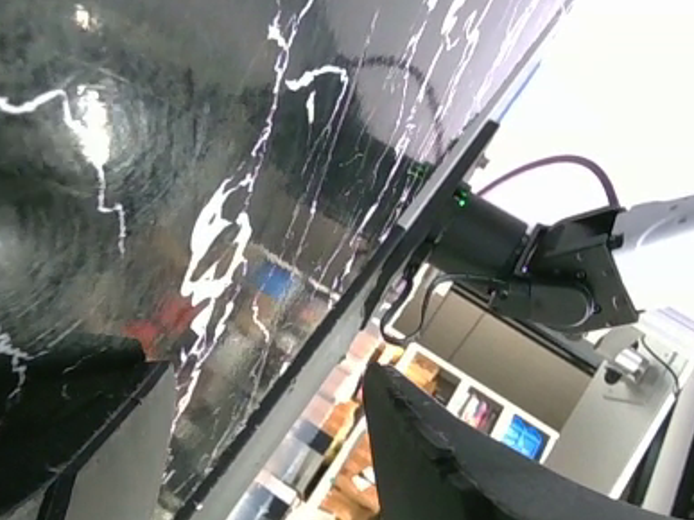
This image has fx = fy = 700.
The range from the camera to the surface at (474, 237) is 51.4 cm.
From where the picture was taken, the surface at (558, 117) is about 79.3 cm away.
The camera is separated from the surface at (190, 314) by 15.0 cm.
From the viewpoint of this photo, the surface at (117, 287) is 10.8 cm away.
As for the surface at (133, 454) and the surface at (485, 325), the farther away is the surface at (485, 325).
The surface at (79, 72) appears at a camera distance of 7.0 cm.
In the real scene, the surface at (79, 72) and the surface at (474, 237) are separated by 45.9 cm, point to point.
